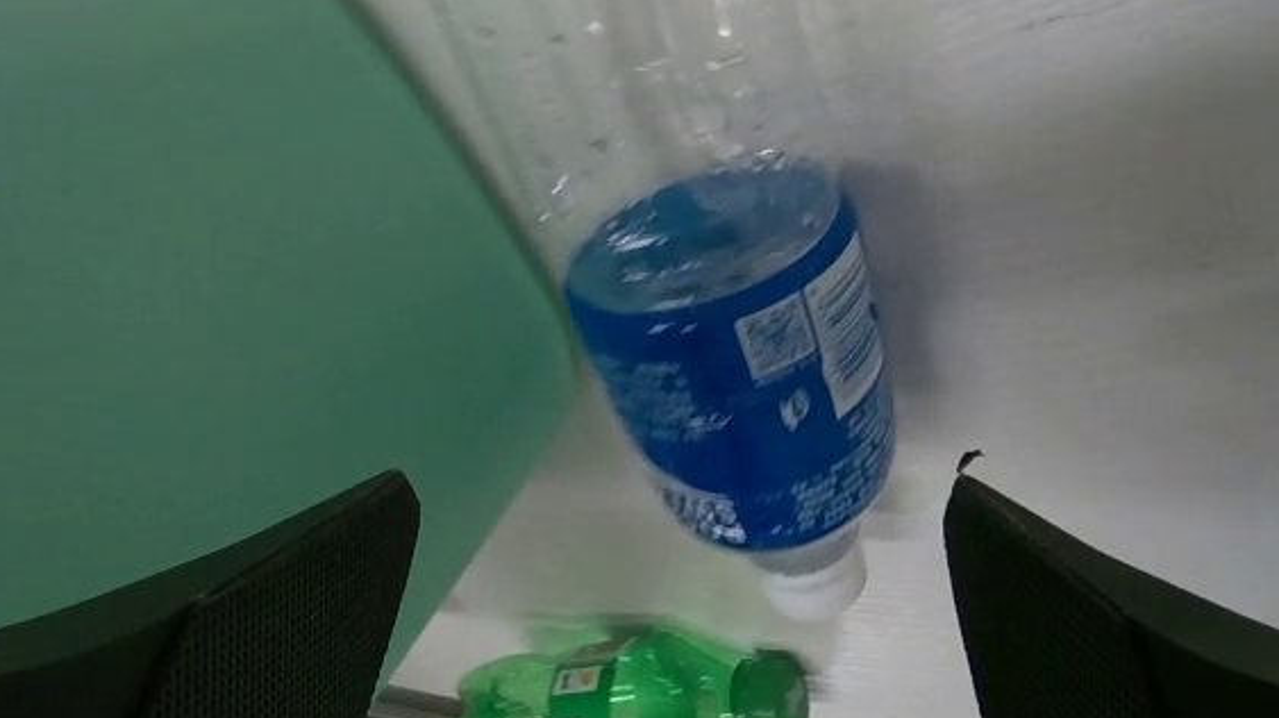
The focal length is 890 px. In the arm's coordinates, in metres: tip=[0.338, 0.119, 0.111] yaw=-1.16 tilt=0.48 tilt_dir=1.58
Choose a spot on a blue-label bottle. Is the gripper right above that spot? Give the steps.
Blue-label bottle: at (750, 382)
Going straight down, the gripper lands at: (759, 379)
Offset right in the image ≈ -0.002 m
Offset up in the image ≈ -0.001 m
Image right, in the arm's axes = (cos(yaw), sin(yaw)) = (cos(-1.16), sin(-1.16)) = (0.399, -0.917)
Image up, in the arm's axes = (-sin(yaw), cos(yaw)) = (0.917, 0.399)
Move = offset right × image right + offset up × image up = -0.002 × (0.399, -0.917) + (-0.001) × (0.917, 0.399) = (-0.002, 0.001) m
Goal = tip + move = (0.338, 0.119) + (-0.002, 0.001) = (0.336, 0.120) m
Length of the move = √((-0.002)² + 0.001²) = 0.002 m
Lined up (within 0.02 m)? 0.002 < 0.02, so yes
